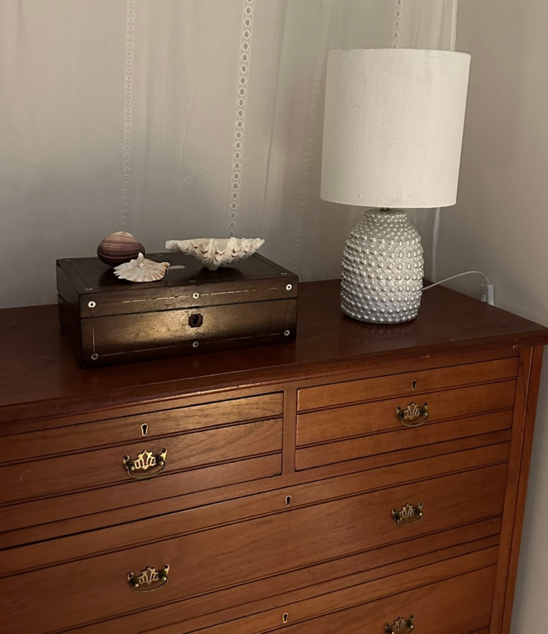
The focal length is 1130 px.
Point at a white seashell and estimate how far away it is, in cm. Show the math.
Pixel: (216, 249)
Edge pixels: (168, 249), (263, 243)
Span in pixels = √((263 − 168)² + (249 − 243)²) = 95 px
Physical span ≈ 14.8 cm
Depth = focal length × physical span ÷ span in pixels = 1130 × 14.8 ÷ 95 = 176.0 cm
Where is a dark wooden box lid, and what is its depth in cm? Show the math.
Pixel: (173, 288)
Edge pixels: (57, 288), (297, 281)
Span in pixels = √((297 − 57)² + (288 − 281)²) = 240 px
Physical span ≈ 35.9 cm
Depth = focal length × physical span ÷ span in pixels = 1130 × 35.9 ÷ 240 = 169.0 cm
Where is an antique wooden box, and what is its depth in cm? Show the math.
Pixel: (173, 308)
Edge pixels: (59, 314), (295, 302)
Span in pixels = √((295 − 59)² + (314 − 302)²) = 236 px
Physical span ≈ 35.2 cm
Depth = focal length × physical span ÷ span in pixels = 1130 × 35.2 ÷ 236 = 168.5 cm
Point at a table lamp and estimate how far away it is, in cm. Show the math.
Pixel: (391, 165)
Edge pixels: (375, 322), (402, 49)
Span in pixels = √((402 − 375)² + (322 − 49)²) = 274 px
Physical span ≈ 42.9 cm
Depth = focal length × physical span ÷ span in pixels = 1130 × 42.9 ÷ 274 = 176.9 cm
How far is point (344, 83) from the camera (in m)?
1.754
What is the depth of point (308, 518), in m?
1.754
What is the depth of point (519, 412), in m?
1.890
